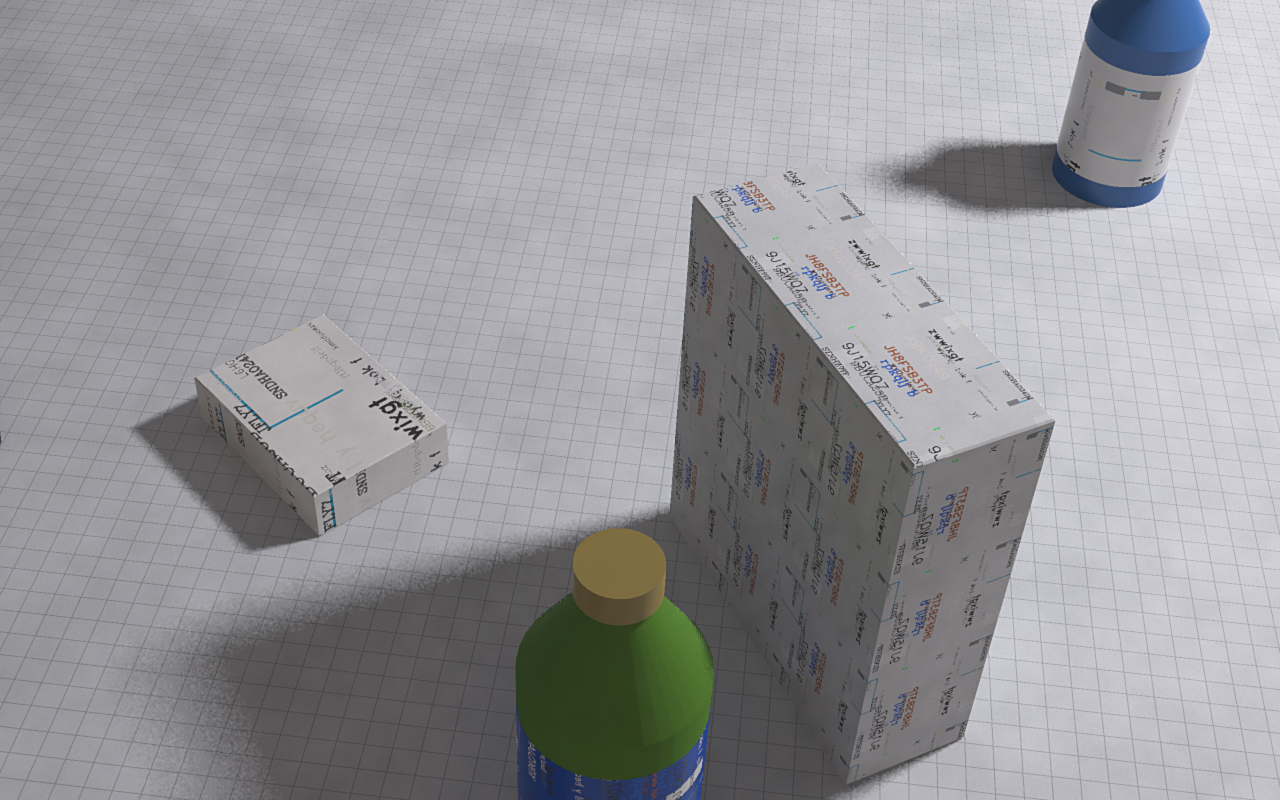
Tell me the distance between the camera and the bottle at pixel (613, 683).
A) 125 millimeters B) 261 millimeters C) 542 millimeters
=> C
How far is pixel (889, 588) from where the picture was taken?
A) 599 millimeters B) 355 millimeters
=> A
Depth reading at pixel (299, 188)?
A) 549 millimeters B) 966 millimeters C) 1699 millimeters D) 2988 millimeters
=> B
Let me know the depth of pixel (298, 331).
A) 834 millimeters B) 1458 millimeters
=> A
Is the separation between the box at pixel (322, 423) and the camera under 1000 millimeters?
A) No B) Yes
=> B
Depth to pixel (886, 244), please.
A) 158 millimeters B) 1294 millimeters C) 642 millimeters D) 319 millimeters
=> C
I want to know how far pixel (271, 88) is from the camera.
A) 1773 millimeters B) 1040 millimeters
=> B
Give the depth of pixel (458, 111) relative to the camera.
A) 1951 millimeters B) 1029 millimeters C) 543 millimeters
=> B
